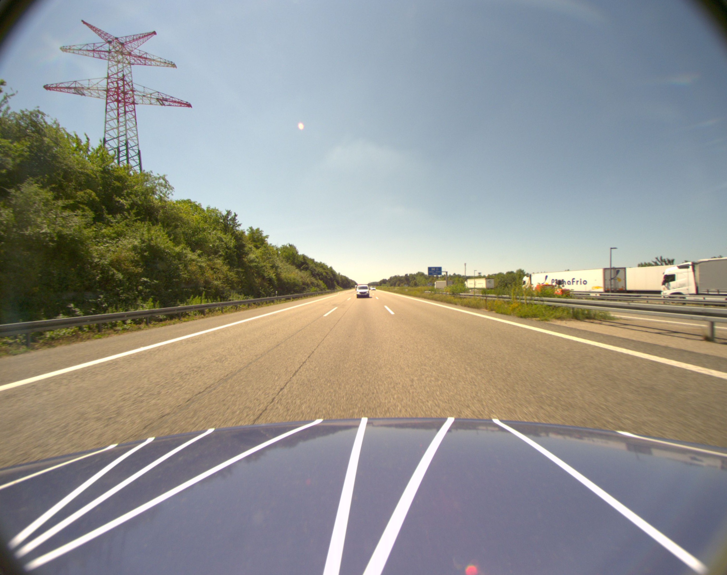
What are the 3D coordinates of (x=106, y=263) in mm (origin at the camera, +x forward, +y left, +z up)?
(12856, 13028, 1371)

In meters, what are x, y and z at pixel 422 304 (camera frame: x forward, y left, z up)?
(21.28, -4.80, -1.14)

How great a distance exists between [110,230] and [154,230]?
96.6 inches

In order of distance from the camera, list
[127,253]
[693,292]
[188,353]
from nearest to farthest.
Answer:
1. [188,353]
2. [127,253]
3. [693,292]

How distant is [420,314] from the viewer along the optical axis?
13992 mm

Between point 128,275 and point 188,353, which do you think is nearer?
point 188,353

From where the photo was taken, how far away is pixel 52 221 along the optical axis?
10.9 meters

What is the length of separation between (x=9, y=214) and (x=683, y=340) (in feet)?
72.3

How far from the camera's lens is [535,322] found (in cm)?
1006

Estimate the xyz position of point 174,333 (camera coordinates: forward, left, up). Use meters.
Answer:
(10.13, 7.54, -1.72)

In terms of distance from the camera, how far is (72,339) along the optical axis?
28.9ft

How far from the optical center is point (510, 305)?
13.3 m

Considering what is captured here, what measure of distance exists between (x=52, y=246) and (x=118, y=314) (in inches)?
141

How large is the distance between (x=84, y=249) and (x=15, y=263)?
3.96 m

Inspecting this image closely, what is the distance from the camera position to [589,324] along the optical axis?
945 centimetres

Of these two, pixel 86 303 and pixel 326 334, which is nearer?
pixel 326 334

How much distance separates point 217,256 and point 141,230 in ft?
32.3

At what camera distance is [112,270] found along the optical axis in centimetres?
1258

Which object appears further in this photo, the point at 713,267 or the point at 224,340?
the point at 713,267

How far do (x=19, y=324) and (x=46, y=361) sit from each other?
4234mm

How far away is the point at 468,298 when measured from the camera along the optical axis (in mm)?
18591

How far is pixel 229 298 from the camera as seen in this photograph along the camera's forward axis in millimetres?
22177

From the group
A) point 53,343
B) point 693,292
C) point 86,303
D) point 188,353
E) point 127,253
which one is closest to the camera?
point 188,353
